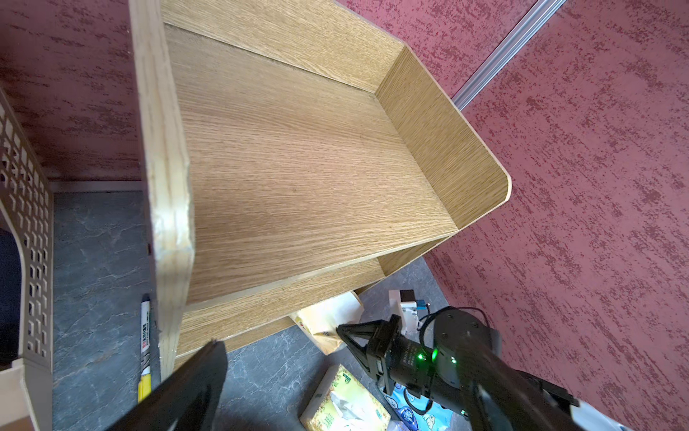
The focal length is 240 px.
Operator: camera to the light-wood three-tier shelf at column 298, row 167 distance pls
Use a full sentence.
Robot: The camera is separated from the light-wood three-tier shelf at column 298, row 167 by 8.6 in.
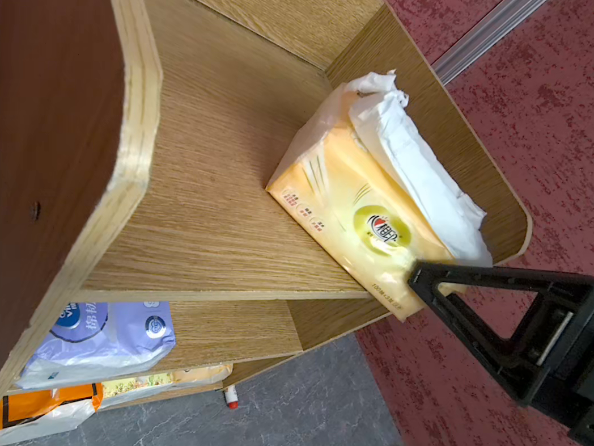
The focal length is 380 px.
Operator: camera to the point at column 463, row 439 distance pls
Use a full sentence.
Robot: The camera is separated from the point at column 463, row 439 by 30.1 in.
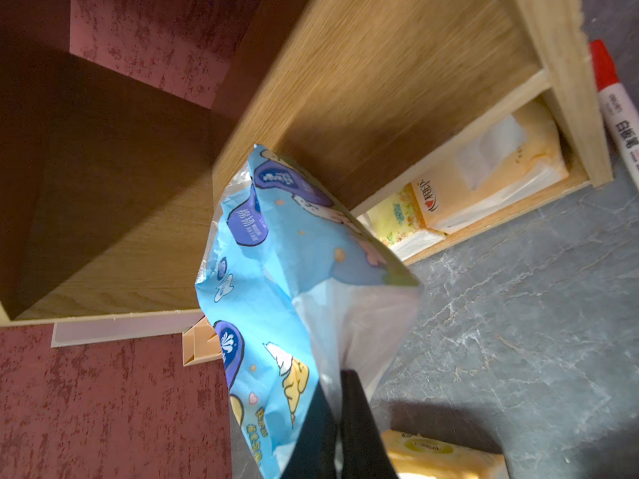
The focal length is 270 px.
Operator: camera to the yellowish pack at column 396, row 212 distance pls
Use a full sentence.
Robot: The camera is separated from the yellowish pack at column 396, row 212 by 9.5 in.
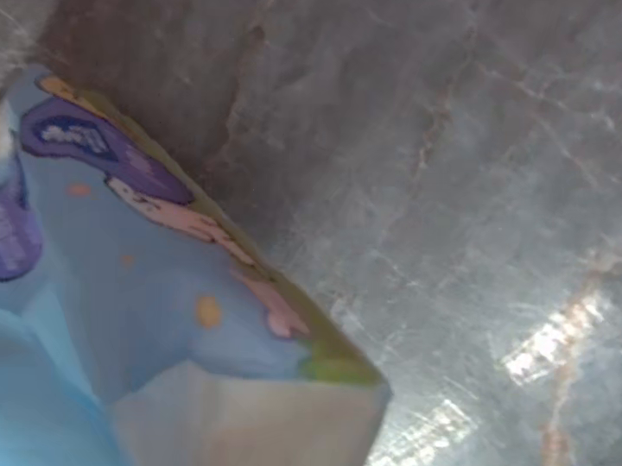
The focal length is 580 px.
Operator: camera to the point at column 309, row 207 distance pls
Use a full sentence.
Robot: The camera is separated from the point at column 309, row 207 by 7.5 in.
